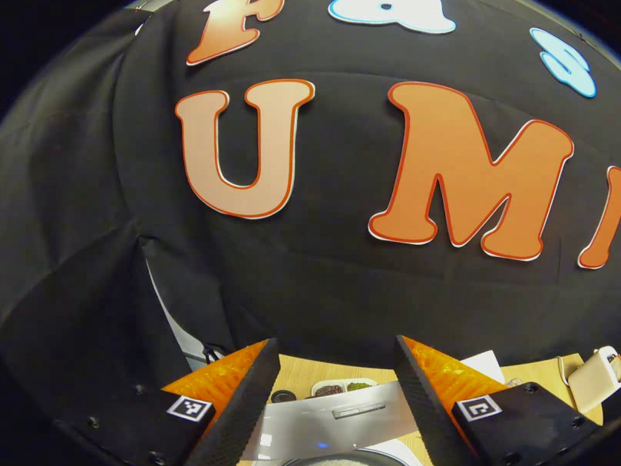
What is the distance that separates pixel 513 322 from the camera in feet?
1.288

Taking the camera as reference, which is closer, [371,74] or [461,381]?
[461,381]

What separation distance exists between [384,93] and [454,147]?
5.52 inches

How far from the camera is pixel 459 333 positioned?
442 millimetres

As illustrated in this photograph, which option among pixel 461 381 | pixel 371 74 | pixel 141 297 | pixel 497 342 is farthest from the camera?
pixel 141 297

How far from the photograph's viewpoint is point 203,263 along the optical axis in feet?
1.996

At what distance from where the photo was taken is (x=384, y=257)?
16.41 inches

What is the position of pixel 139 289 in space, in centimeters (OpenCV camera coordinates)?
(-52.1, 18.1, 59.1)

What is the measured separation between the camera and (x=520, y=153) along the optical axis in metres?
0.269

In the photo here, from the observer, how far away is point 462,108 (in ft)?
0.897

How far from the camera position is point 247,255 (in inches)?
20.34

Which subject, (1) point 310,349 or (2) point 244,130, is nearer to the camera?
(2) point 244,130

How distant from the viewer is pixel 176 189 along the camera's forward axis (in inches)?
20.32

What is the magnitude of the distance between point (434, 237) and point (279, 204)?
0.912 ft

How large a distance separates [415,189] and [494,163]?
14.7 centimetres

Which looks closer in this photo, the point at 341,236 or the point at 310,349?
the point at 341,236

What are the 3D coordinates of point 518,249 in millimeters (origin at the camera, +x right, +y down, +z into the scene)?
(385, 31, 335)

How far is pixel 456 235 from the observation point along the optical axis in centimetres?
36.2

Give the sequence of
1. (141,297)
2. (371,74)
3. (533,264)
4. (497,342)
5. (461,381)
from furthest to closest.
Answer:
(141,297) → (497,342) → (533,264) → (371,74) → (461,381)

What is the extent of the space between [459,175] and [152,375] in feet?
3.548

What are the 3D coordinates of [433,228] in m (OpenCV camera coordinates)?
(0.202, -0.010, 0.369)

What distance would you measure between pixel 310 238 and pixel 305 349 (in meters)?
0.378

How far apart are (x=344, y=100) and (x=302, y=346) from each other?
642 millimetres
